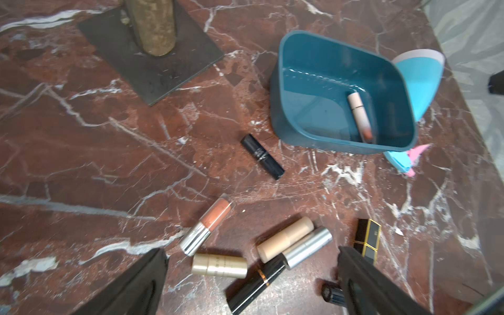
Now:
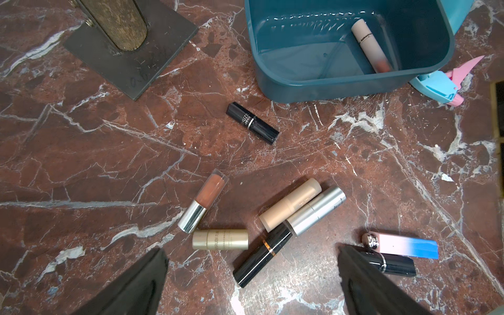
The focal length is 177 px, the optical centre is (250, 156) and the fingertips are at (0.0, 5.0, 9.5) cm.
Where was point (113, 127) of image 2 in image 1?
[120, 128]
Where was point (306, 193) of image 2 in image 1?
[301, 229]
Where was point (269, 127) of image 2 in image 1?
[277, 164]
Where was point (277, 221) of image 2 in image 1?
[274, 253]
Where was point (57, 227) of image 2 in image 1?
[25, 231]
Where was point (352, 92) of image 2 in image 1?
[343, 150]
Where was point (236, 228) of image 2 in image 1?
[234, 255]
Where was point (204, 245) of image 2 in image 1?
[204, 269]
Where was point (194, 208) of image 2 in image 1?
[199, 230]
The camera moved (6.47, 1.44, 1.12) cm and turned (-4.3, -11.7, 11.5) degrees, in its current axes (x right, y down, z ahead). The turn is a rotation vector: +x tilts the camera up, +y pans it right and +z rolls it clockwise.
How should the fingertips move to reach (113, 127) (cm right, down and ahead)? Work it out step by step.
Match in image 1: (120, 128)
Lens distortion: small
Without the rotation = (120, 128) rotated by (4.3, 11.7, -11.5) degrees = (164, 139)
Parallax in x = 164 - 113 = 51 px
Pixels from centre = 164 - 250 = -86 px
Depth = (focal length * move right - pixels from centre * move ahead) / parallax = (177 * 6.47 - (-86) * 1.12) / 51 = (1145.19 - (-96.32)) / 51 = 1241.51 / 51 = 24.3 cm
Right of the camera ~ -18.9 cm
Down from the camera ~ -3.8 cm
Offset = (right, down, depth) - fingertips = (-18.9, -3.8, 24.3) - (0.0, 5.0, 9.5) = (-18.9, -8.8, 14.8) cm
Between the fingers? no
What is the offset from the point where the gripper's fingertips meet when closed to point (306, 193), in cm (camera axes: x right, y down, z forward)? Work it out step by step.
Match in image 1: (301, 229)
Lens distortion: small
Without the rotation = (301, 229) rotated by (4.3, 11.7, -11.5) degrees = (355, 204)
Parallax in x = 355 - 306 = 49 px
Pixels from centre = 355 - 250 = 105 px
Depth = (focal length * move right - pixels from centre * move ahead) / parallax = (177 * 6.47 - 105 * 1.12) / 49 = (1145.19 - 117.6) / 49 = 1027.59 / 49 = 21.0 cm
Right of the camera ~ 6.6 cm
Down from the camera ~ 4.1 cm
Offset = (right, down, depth) - fingertips = (6.6, 4.1, 21.0) - (0.0, 5.0, 9.5) = (6.6, -0.9, 11.5) cm
Between the fingers? no
